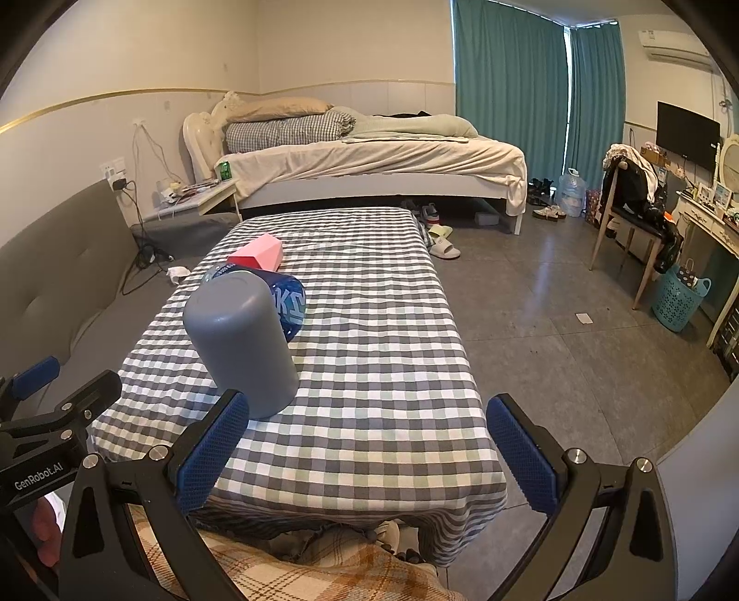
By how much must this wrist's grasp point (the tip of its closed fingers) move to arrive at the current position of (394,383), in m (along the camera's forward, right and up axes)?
(0.106, 0.020, -0.025)

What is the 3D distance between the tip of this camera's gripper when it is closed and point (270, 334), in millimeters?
92

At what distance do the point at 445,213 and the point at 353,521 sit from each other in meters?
2.04

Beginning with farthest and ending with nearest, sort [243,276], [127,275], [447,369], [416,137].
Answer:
[416,137] → [127,275] → [447,369] → [243,276]

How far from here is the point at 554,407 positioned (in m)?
0.71

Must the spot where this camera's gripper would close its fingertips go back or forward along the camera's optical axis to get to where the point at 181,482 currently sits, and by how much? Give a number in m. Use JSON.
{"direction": "back", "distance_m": 0.076}

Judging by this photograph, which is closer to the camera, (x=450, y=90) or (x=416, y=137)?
(x=416, y=137)

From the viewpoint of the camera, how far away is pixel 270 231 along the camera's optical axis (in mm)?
529

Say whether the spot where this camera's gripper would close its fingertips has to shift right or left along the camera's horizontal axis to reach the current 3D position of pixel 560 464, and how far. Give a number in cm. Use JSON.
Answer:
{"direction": "right", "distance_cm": 5.3}

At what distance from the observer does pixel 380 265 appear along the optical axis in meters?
0.40

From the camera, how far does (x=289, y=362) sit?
21.6 centimetres

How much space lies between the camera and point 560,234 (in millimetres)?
1789

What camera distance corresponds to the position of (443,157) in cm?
145.4

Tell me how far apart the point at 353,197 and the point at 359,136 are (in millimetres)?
441

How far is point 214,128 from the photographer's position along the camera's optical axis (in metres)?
1.44

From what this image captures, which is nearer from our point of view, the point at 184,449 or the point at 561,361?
the point at 184,449

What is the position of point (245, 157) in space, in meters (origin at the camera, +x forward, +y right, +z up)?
(1.437, -0.747, 0.929)

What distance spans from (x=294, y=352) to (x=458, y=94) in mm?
3350

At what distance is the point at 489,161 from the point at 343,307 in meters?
1.60

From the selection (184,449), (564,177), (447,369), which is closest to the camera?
(184,449)

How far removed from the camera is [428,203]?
189.4 centimetres

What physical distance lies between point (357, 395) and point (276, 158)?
5.459ft

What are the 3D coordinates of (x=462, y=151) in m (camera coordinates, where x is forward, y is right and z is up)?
(1.429, 0.553, 0.933)

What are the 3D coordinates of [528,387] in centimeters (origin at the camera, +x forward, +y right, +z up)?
(79.1, 51.3, -24.9)

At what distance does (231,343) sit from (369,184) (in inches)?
62.34

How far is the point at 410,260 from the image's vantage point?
1.320 feet

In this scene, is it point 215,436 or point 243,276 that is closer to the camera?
point 215,436
